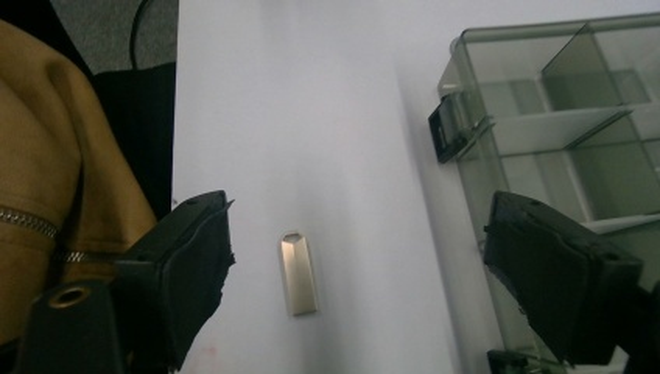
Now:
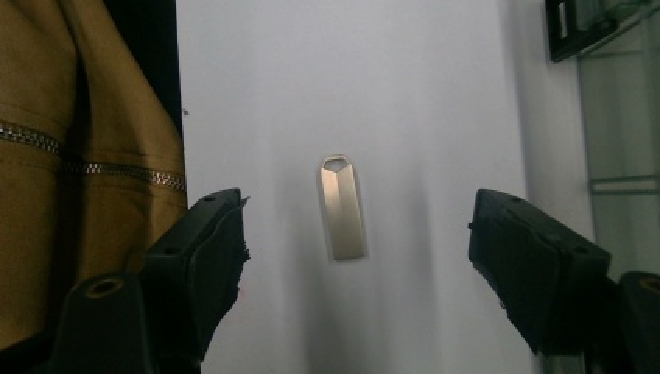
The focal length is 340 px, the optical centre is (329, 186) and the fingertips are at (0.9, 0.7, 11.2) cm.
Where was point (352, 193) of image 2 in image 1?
[305, 259]
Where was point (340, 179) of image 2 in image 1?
[296, 249]
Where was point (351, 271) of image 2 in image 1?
[306, 326]
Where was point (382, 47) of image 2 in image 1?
[325, 153]
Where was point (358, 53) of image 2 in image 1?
[308, 157]
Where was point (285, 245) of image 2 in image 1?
[251, 305]
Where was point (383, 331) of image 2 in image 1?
out of view
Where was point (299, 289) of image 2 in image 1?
[262, 344]
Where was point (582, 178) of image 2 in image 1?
[474, 242]
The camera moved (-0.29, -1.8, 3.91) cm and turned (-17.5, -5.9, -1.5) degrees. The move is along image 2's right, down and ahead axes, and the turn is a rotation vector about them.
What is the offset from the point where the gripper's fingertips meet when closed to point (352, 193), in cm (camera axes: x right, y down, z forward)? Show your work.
Match in image 1: (305, 259)
Lens distortion: small
Without the rotation = (305, 259) rotated by (17.5, 5.9, 1.5) degrees = (340, 154)
Shift in y = 154 - 193 = -39 px
Pixels from centre = 154 - 186 = -32 px
Depth = (focal length * move down - pixels from centre * move ahead) / shift = (340 * (-1.8) - (-32) * 3.91) / (-39) = (-612 - (-125.12)) / (-39) = -486.88 / (-39) = 12.5 cm
Right of the camera = (x - centre x) * depth / focal length = (352 - 329) * 12.5 / 340 = 0.8 cm
Down from the camera = (y - centre y) * depth / focal length = (193 - 186) * 12.5 / 340 = 0.3 cm
Offset = (right, down, depth) - fingertips = (0.8, 0.3, 12.5) - (0.9, 0.7, 11.2) = (-0.1, -0.4, 1.3) cm
If I closed now, would that point be between the fingertips? maybe
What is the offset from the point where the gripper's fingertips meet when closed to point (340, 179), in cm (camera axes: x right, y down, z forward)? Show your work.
Match in image 1: (296, 249)
Lens distortion: small
Without the rotation = (296, 249) rotated by (17.5, 5.9, 1.5) degrees = (331, 144)
Shift in y = 144 - 179 = -35 px
Pixels from centre = 144 - 186 = -42 px
Depth = (focal length * move down - pixels from centre * move ahead) / shift = (340 * (-1.8) - (-42) * 3.91) / (-35) = (-612 - (-164.22)) / (-35) = -447.78 / (-35) = 12.8 cm
Right of the camera = (x - centre x) * depth / focal length = (340 - 329) * 12.8 / 340 = 0.4 cm
Down from the camera = (y - centre y) * depth / focal length = (179 - 186) * 12.8 / 340 = -0.3 cm
Offset = (right, down, depth) - fingertips = (0.4, -0.3, 12.8) - (0.9, 0.7, 11.2) = (-0.5, -1.0, 1.6) cm
If I closed now, would that point be between the fingertips? no
